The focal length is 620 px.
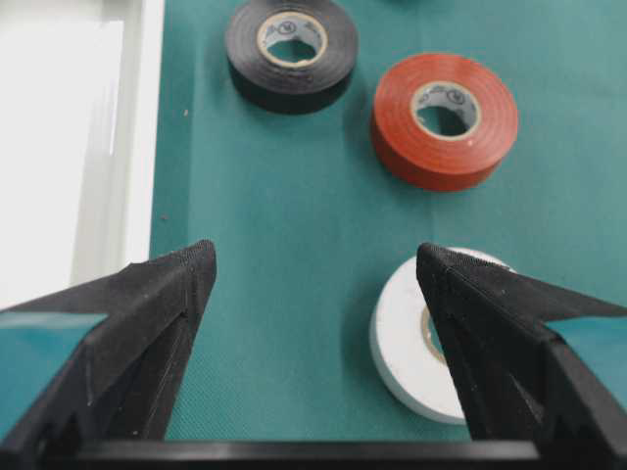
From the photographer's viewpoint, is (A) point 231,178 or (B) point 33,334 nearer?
(B) point 33,334

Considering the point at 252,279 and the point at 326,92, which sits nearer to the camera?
the point at 252,279

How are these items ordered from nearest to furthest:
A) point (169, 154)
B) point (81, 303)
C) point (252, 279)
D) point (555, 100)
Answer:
point (81, 303) → point (252, 279) → point (169, 154) → point (555, 100)

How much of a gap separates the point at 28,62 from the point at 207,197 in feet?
0.41

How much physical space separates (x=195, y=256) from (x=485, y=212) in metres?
0.21

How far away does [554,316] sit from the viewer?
101mm

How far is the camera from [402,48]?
360 millimetres

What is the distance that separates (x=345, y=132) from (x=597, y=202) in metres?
0.14

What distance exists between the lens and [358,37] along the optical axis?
13.18 inches

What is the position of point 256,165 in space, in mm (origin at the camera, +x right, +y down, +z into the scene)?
(-24, -33, 319)

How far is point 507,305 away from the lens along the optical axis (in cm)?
10.8

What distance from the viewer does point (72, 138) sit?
0.32 meters

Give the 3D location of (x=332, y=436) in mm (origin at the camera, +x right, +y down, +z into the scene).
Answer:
(13, 88, 266)

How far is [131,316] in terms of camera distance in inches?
4.38

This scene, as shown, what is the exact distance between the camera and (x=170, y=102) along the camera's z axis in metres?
0.33

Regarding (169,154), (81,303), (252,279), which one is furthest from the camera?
(169,154)

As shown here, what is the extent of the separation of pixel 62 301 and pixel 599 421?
0.09 metres

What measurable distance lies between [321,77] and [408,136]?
0.179 ft

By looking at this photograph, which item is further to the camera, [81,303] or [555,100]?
[555,100]

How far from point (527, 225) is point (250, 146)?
0.485ft

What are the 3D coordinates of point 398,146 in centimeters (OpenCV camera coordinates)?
(4.7, -4.2, 30.7)

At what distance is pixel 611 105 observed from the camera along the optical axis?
355 mm

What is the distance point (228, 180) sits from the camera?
314mm
